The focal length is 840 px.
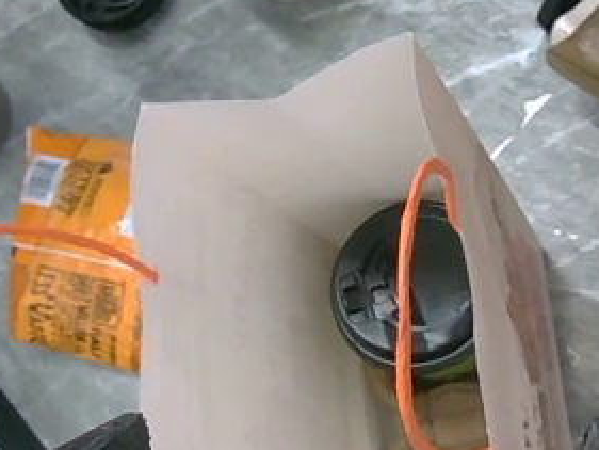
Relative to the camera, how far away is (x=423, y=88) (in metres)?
0.290

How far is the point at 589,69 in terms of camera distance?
0.500 m

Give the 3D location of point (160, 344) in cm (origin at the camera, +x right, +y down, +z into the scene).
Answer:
(-5.1, 4.4, 31.5)

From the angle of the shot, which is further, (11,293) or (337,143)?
(11,293)

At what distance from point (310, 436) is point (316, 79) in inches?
7.43

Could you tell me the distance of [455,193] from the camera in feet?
0.915

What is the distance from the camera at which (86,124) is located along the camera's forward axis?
2.339 feet

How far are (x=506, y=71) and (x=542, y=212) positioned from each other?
0.106m

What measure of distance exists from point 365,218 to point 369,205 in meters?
0.014

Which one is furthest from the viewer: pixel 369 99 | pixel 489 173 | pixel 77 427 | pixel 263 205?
pixel 77 427

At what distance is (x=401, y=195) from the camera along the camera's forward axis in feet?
1.392

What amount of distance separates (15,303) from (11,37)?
25.9cm

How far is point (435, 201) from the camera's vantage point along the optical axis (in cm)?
42.8

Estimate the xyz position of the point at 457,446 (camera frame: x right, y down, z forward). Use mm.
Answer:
(92, 129, 473)

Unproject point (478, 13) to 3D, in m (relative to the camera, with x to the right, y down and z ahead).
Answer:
(0.127, -0.148, 0.601)

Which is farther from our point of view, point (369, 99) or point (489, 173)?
point (489, 173)

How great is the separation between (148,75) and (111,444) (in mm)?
600

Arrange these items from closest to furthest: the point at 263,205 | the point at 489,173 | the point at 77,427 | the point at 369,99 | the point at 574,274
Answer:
the point at 369,99 → the point at 489,173 → the point at 263,205 → the point at 574,274 → the point at 77,427

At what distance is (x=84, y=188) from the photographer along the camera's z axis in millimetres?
648

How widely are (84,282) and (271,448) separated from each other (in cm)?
28.9

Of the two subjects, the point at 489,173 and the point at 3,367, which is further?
the point at 3,367

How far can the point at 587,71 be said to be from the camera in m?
0.501

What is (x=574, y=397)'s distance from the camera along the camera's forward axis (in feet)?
1.612
